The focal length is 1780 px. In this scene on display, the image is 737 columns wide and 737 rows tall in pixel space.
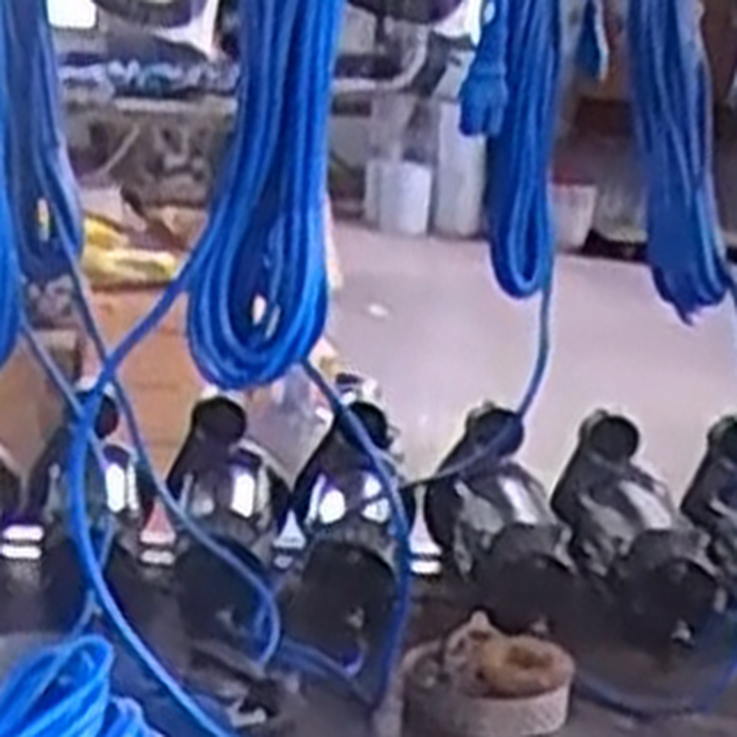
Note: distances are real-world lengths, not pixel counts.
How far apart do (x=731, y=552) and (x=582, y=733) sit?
302 mm

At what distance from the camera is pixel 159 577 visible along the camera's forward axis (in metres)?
1.569

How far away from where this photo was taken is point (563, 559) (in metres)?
1.618

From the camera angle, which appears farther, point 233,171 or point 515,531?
point 515,531

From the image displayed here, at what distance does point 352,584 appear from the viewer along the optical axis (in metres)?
1.620

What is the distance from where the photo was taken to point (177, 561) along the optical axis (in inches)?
61.71

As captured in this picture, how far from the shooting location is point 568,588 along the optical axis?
1594 mm

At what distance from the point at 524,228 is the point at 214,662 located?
0.417 meters

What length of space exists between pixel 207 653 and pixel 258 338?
0.456 m

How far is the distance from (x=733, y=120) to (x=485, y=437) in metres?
0.431

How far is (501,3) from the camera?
1.274m

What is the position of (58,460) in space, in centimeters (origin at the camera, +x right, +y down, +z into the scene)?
(-28.3, 8.4, 161.6)

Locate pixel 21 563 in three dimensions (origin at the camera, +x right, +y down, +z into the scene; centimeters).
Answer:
(-31.8, 17.9, 161.5)

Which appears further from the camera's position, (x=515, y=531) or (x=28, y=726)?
(x=515, y=531)

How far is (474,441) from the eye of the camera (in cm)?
169.6

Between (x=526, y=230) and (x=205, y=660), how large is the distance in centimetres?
42.0

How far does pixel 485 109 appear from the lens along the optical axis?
3.344 ft

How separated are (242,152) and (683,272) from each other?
1.636 feet

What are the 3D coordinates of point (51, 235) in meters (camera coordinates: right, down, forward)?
(-0.229, -0.096, 1.291)

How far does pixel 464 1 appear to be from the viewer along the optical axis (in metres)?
1.233
